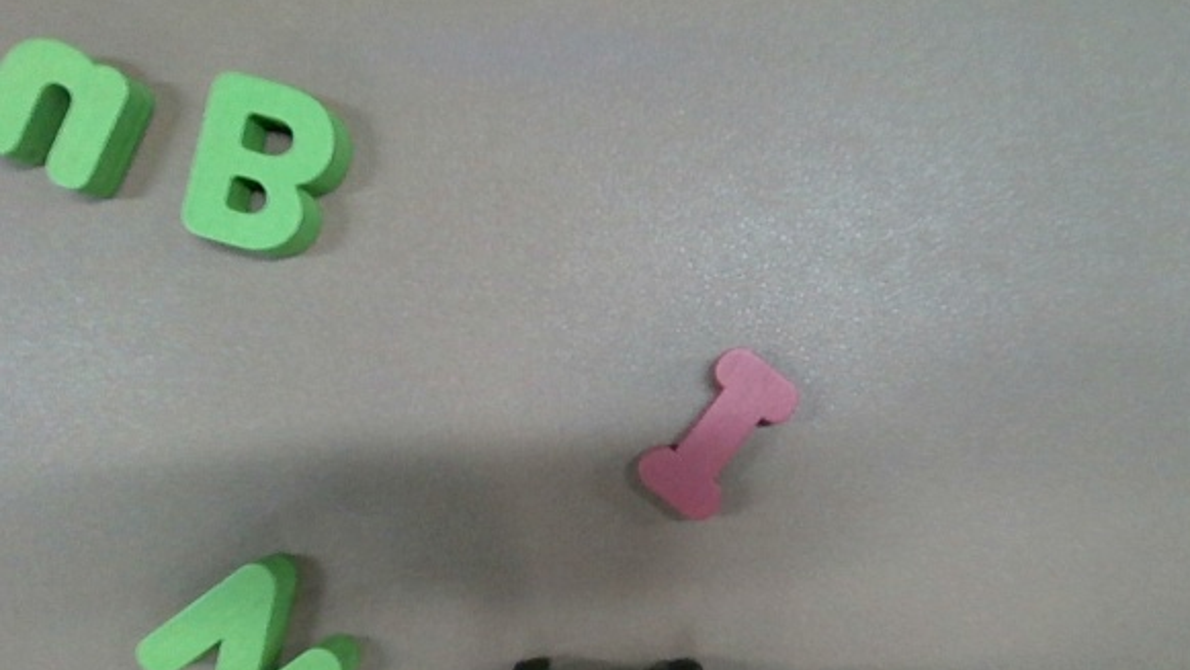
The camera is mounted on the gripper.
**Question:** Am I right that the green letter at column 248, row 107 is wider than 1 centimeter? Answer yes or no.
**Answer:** yes

